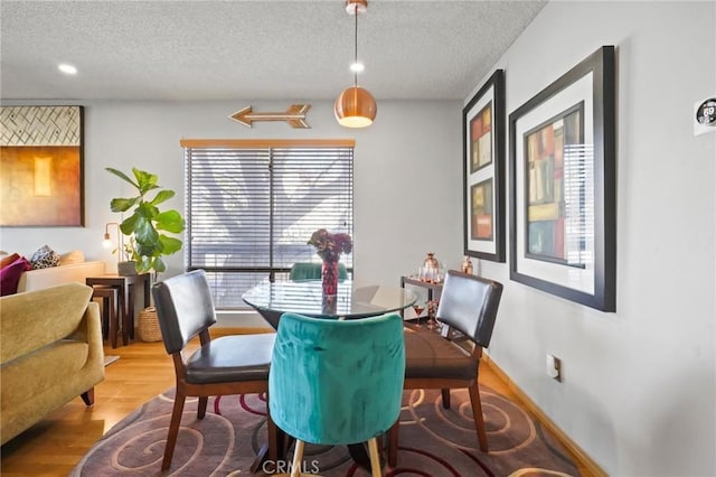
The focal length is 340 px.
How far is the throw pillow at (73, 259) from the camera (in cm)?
348.4
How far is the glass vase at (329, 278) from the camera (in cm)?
198.1
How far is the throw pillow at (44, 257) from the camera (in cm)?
324.0
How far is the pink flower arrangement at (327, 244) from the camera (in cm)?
193.9
